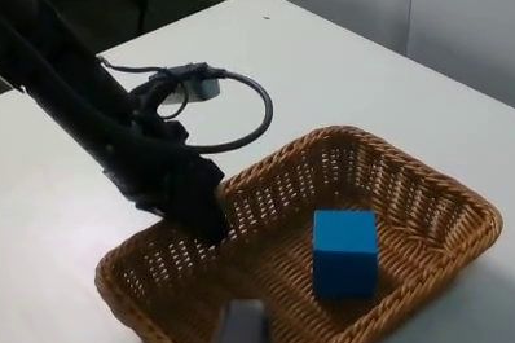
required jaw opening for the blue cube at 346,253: 0.05 metres
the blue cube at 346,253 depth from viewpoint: 0.62 metres
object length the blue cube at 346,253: 0.07 metres
